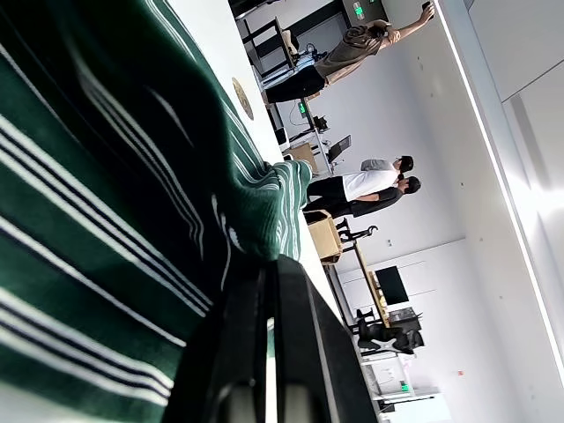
The actual distance between the spot at pixel (87, 98) and the spot at pixel (22, 288) is close to 7.7 cm.
In camera coordinates, the spot at pixel (77, 135) has a depth of 9.9 cm.
The camera is separated from the spot at pixel (146, 141) by 11.2 cm.
Of the spot at pixel (22, 288) and the spot at pixel (152, 264), the one sitting further away is the spot at pixel (152, 264).
